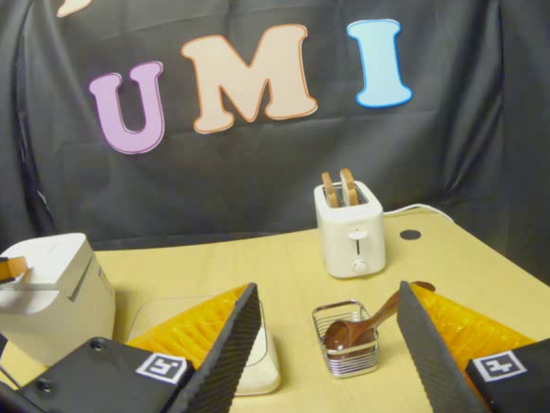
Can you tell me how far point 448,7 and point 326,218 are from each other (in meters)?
0.91

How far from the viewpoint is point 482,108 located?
0.77m

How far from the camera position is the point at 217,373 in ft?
0.28

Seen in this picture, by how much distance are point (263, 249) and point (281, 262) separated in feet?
0.28

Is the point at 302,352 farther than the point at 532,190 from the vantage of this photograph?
No

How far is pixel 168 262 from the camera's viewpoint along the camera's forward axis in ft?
2.54

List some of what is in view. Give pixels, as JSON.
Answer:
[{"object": "small wire chopstick holder", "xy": [350, 353]}]

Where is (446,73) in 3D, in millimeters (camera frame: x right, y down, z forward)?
(525, -466, 736)

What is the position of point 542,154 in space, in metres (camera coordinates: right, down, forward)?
(0.842, -0.158, 0.659)

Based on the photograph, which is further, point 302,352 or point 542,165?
point 542,165

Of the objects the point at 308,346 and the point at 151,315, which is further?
the point at 151,315

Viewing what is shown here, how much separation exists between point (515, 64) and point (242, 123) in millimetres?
944

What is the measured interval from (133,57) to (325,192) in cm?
72.7

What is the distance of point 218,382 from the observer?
0.282ft

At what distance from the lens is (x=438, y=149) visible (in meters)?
0.83

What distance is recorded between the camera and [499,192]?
2.830 feet

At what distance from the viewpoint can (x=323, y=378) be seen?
37.2 centimetres

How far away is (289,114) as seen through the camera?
0.82 metres
